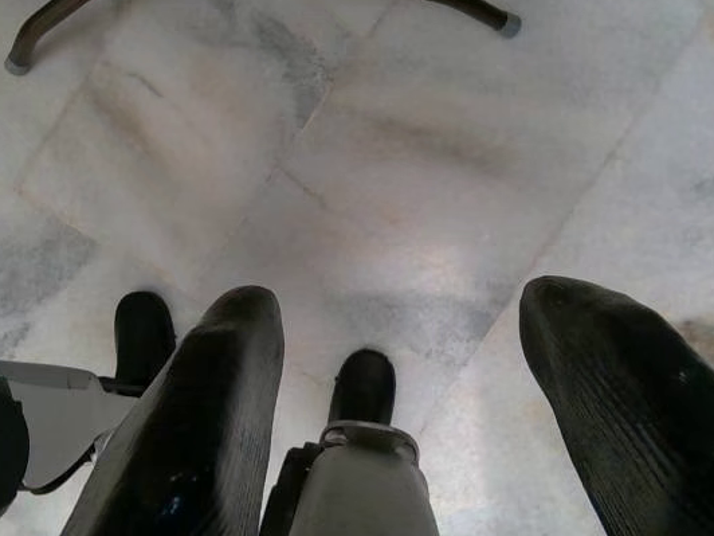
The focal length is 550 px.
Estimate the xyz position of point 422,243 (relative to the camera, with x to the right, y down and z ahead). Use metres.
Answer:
(0.078, -0.028, 0.651)

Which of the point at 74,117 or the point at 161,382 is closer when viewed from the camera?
the point at 161,382

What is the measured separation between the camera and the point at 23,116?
2.235ft

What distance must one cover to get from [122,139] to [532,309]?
0.681 m

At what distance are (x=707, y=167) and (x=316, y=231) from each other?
0.476m

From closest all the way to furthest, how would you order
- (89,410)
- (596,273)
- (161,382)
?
1. (161,382)
2. (89,410)
3. (596,273)

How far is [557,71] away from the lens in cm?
65.9

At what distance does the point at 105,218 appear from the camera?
2.188 feet

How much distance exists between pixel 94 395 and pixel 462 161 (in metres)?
0.465

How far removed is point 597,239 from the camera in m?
0.648

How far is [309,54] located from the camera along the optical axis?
66.8 cm

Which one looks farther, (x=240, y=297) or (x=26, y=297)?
(x=26, y=297)

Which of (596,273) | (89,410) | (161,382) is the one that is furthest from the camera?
(596,273)

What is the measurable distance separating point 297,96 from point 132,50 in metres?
0.222

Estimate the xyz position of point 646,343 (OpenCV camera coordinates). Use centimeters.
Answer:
(3.6, 0.9, 6.9)

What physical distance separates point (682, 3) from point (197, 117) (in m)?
0.609

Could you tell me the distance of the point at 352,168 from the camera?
2.160ft

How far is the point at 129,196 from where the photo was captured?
2.189ft

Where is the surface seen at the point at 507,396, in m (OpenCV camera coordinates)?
(0.176, 0.151, 0.638)

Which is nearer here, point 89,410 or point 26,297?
point 89,410

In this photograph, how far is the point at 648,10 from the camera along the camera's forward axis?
66.4cm

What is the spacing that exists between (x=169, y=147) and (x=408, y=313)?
35.9cm

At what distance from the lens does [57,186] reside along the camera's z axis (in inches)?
26.49
